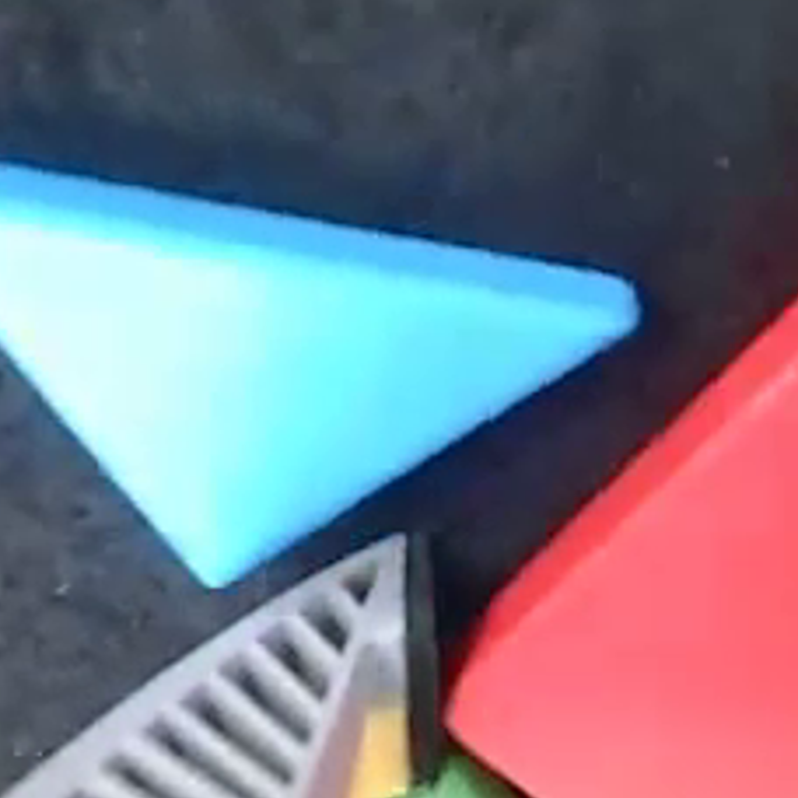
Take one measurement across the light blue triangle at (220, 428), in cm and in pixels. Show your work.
Physical span ~ 2.4 cm
Opposite edges: (193, 576), (260, 211)
Span in the image = sqrt((260 - 193)**2 + (576 - 211)**2) = 371 px
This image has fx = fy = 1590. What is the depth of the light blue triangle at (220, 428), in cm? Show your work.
Depth = focal length * physical span / span in the image = 1590 * 2.4 / 371 = 10.3 cm
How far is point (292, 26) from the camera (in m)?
0.096
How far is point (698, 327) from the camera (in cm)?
10.5
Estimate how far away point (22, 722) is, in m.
0.115
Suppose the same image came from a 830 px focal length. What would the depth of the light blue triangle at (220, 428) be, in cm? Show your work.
Depth = focal length * physical span / span in the image = 830 * 2.4 / 371 = 5.4 cm
